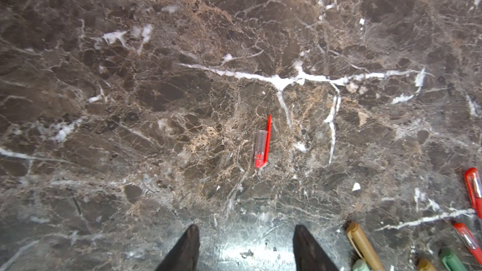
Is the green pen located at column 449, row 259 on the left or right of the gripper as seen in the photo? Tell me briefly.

Going by the photo, right.

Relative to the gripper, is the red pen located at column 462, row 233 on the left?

No.

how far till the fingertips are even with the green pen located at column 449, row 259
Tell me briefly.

About 7.1 cm along the axis.

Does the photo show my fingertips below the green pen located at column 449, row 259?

No.

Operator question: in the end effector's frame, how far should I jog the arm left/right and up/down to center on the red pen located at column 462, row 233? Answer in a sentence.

Shift 27.2 cm right and 12.4 cm down.

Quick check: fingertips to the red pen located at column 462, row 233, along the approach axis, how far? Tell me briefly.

Around 8.8 cm forward.

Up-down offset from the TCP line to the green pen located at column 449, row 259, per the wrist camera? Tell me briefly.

14.6 cm down.

